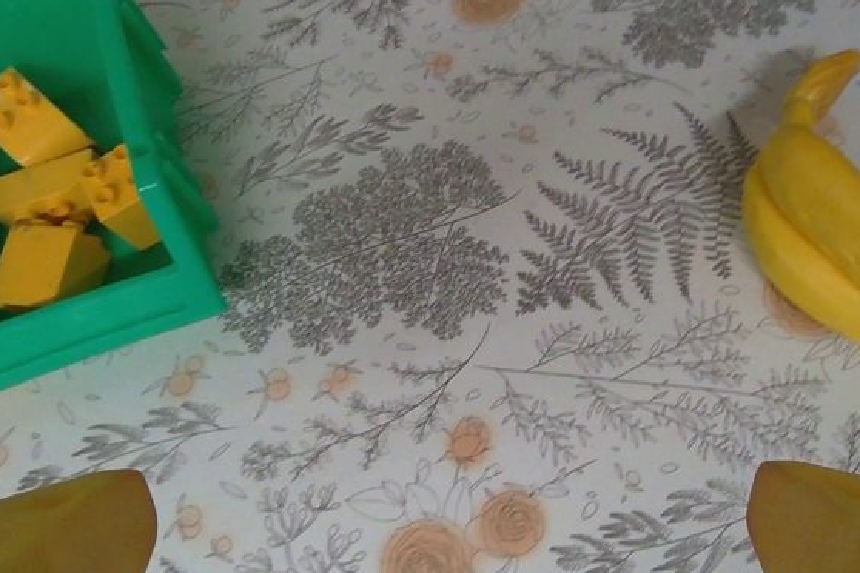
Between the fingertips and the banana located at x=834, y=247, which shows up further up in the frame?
In the frame, the banana located at x=834, y=247 appears further up.
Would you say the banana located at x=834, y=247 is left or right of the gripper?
Pretty sure it's right.
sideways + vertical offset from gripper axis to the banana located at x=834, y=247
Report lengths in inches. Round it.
Move the gripper 6 inches right and 1 inch down.
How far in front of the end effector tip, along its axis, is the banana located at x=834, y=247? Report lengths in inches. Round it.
Close to 6 inches.
